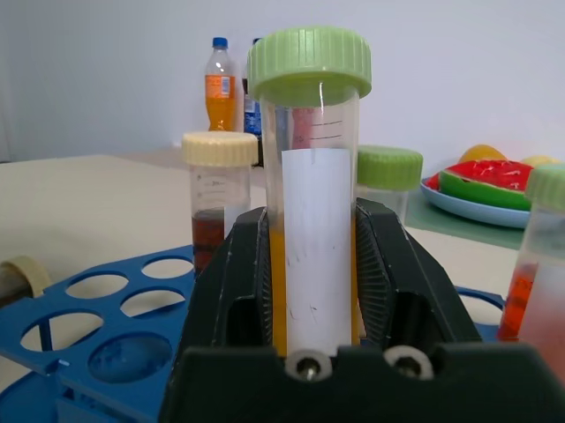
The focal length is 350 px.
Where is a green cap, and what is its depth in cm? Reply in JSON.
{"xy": [289, 63], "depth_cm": 7.8}
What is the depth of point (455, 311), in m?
0.063
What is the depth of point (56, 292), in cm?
15.4
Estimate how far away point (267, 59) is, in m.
0.081
